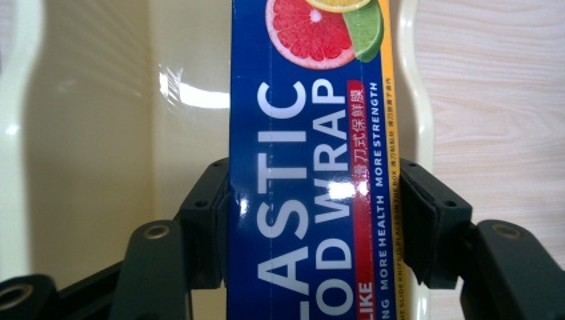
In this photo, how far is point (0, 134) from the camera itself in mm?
93

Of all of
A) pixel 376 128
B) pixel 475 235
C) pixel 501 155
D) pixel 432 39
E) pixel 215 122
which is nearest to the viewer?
pixel 475 235

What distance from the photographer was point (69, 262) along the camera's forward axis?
12.2 cm

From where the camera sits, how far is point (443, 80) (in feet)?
0.997

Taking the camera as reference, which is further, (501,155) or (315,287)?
(501,155)

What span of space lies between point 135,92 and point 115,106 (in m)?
0.038

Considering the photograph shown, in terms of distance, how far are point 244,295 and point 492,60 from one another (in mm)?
366

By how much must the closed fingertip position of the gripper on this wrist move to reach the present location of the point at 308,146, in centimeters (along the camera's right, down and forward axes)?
(-0.2, -1.2, -2.7)

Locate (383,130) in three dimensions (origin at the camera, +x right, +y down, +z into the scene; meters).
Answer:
(0.030, -0.009, 0.088)

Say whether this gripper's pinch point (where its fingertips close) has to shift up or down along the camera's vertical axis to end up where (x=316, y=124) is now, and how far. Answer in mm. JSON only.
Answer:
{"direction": "up", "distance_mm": 18}

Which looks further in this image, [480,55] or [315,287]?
[480,55]

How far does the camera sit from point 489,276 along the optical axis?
56mm

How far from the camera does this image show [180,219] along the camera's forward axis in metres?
0.070

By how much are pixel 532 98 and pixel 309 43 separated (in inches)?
14.48

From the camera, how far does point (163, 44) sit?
0.781 ft

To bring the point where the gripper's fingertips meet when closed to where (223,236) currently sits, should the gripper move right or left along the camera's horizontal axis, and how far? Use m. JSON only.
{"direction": "left", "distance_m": 0.026}

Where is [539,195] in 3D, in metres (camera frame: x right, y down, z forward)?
(0.307, 0.042, 0.344)

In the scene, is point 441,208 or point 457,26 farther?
point 457,26

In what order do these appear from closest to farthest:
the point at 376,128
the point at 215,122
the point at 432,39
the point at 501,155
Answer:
the point at 376,128, the point at 215,122, the point at 432,39, the point at 501,155

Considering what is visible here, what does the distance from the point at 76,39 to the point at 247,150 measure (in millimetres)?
107

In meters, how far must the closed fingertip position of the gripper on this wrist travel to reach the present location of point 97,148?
0.112

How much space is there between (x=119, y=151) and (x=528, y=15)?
426 mm

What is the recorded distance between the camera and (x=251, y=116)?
0.285 ft

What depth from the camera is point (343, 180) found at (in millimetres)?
85

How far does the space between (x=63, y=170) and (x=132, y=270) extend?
3.59 inches

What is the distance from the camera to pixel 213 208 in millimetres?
71

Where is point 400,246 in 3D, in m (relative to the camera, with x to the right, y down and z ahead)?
(0.034, 0.025, 0.084)
